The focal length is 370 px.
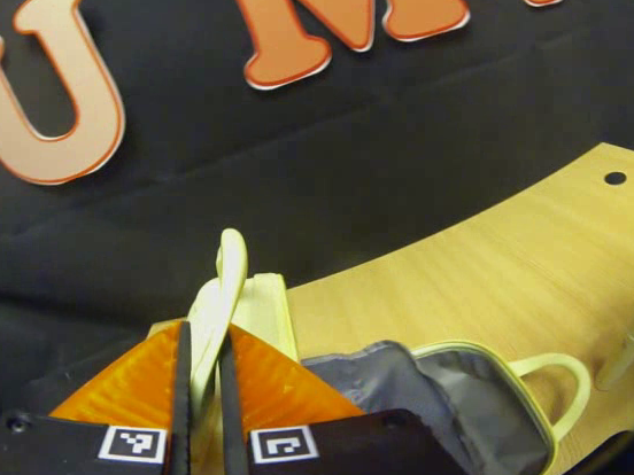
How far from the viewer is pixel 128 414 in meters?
0.07

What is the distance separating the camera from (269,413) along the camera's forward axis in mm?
86

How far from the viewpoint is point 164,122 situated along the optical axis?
429 millimetres

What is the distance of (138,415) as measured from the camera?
72 mm

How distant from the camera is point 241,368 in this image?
0.356 feet
